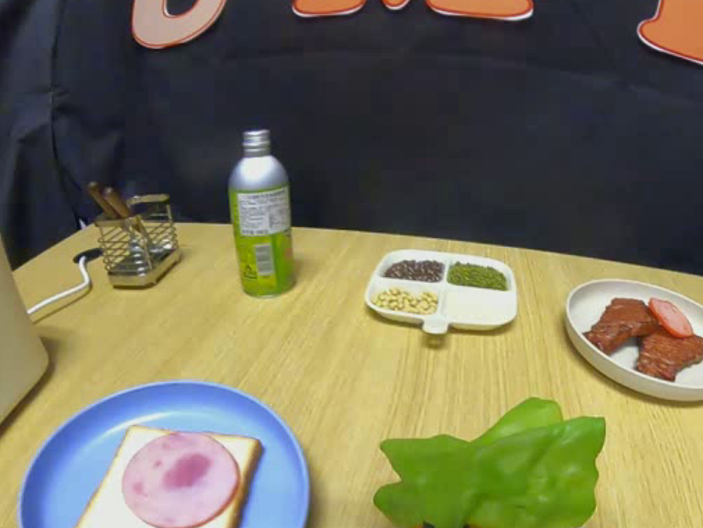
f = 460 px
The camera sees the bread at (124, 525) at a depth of 0.204 metres.
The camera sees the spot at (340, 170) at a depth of 0.744 metres.
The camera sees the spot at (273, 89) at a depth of 0.716 metres.
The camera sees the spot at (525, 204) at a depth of 0.671 metres.
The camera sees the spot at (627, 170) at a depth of 0.597 metres.
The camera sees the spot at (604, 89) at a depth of 0.553 metres.
